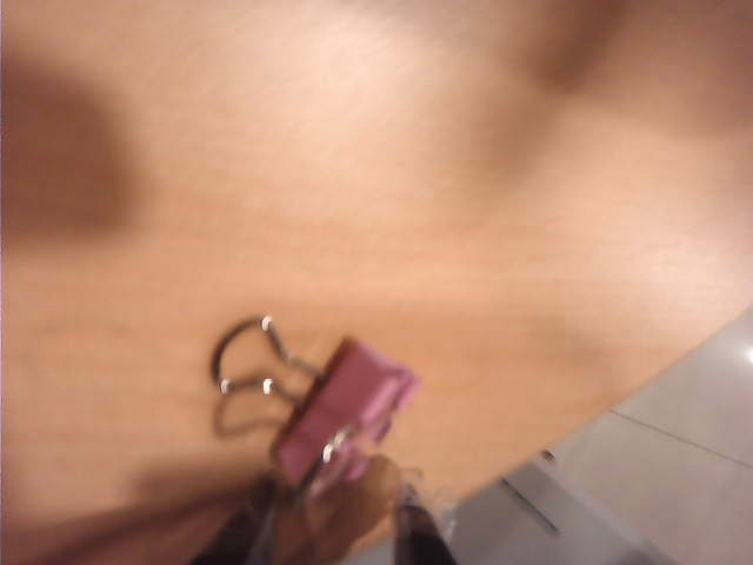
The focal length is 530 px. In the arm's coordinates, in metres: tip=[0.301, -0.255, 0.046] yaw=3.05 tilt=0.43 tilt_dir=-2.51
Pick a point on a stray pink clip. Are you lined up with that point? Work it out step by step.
Stray pink clip: pixel (345, 406)
Where the gripper would land: (322, 466)
Offset right in the image ~ 0.004 m
Offset up in the image ~ 0.013 m
Image right, in the arm's axes = (cos(yaw), sin(yaw)) = (cos(3.05), sin(3.05)) = (-0.996, 0.091)
Image up, in the arm's axes = (-sin(yaw), cos(yaw)) = (-0.091, -0.996)
Move = offset right * image right + offset up * image up = 0.004 * (-0.996, 0.091) + 0.013 * (-0.091, -0.996) = (-0.005, -0.013) m
New position = tip + move = (0.301, -0.255) + (-0.005, -0.013) = (0.296, -0.268) m
Distance to move = sqrt((-0.005)**2 + (-0.013)**2) = 0.014 m
Lined up (within 0.02 m)? 0.014 < 0.02, so yes
